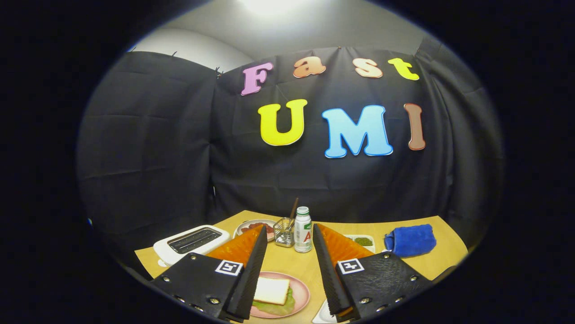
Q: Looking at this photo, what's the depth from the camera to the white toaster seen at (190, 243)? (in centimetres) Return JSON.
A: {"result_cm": 23.9}
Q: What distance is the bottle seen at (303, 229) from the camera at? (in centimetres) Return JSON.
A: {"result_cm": 42.2}
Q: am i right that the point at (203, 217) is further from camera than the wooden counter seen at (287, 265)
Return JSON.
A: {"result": true}
